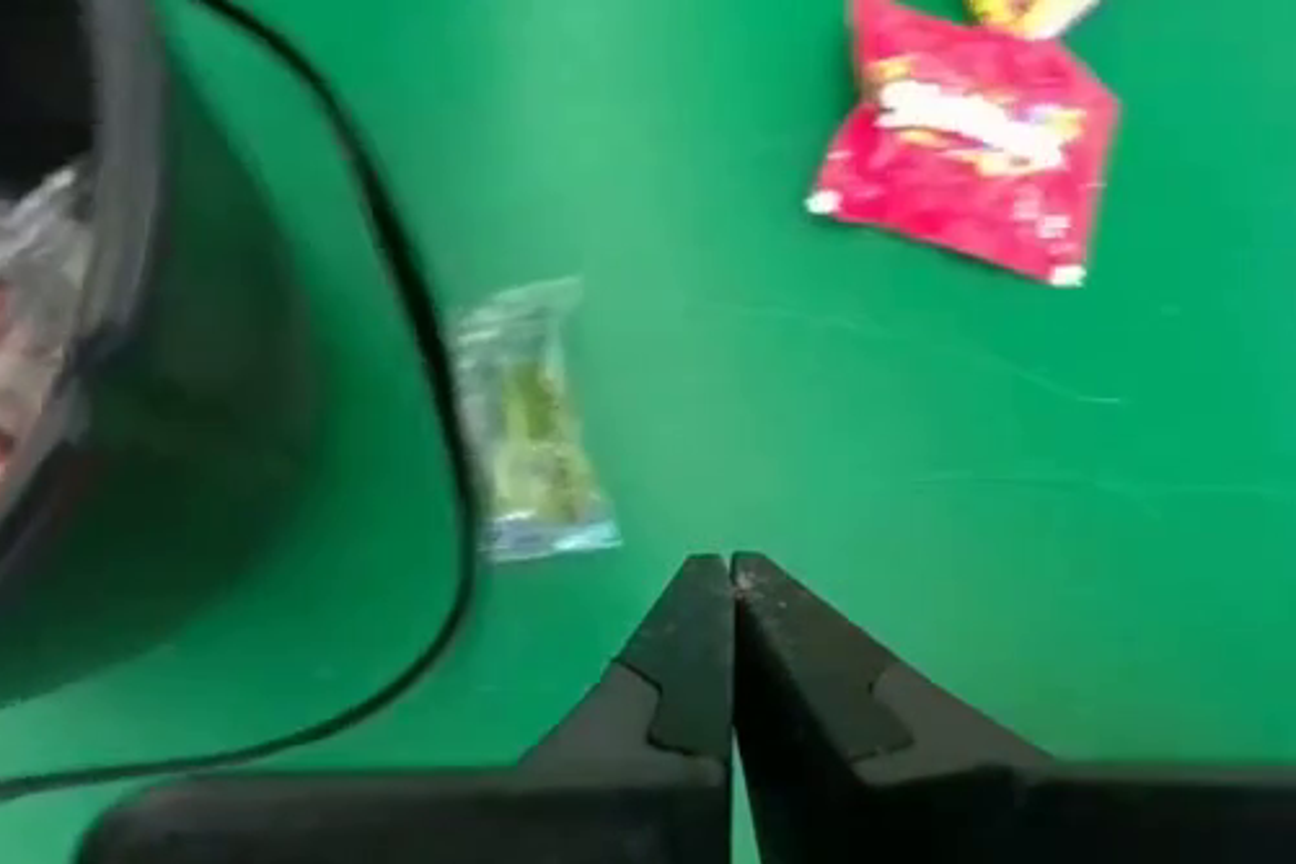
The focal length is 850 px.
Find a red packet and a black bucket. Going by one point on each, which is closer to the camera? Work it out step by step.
Red packet: at (966, 159), depth ≈ 24.4 cm
Black bucket: at (16, 86), depth ≈ 20.7 cm
Depths: 20.7 < 24.4
Closer to the camera: black bucket
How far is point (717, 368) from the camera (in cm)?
23.7
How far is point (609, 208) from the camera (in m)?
0.244
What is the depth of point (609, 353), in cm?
23.7
